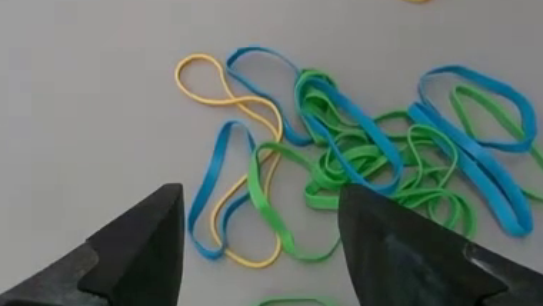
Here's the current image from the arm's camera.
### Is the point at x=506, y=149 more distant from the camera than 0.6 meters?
no

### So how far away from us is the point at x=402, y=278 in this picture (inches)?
3.2

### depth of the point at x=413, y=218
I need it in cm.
8.8

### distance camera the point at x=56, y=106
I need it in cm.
26.0

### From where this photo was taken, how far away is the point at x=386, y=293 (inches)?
3.4

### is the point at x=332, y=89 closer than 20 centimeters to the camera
no

